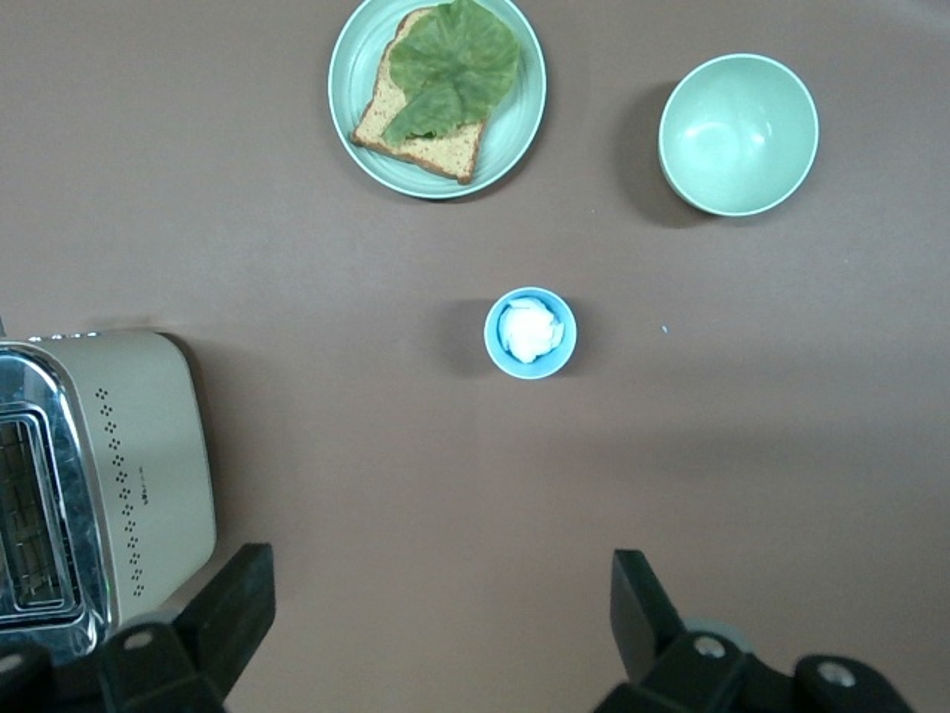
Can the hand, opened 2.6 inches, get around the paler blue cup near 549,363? No.
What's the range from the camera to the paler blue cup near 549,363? 20.6 inches.
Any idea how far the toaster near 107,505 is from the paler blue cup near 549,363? 14.7 inches.
